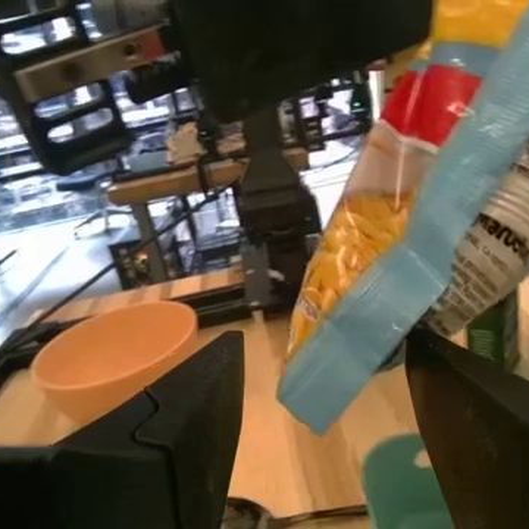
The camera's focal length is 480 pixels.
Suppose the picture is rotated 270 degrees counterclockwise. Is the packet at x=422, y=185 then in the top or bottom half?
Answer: bottom
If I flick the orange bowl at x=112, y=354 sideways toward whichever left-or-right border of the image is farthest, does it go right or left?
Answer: right
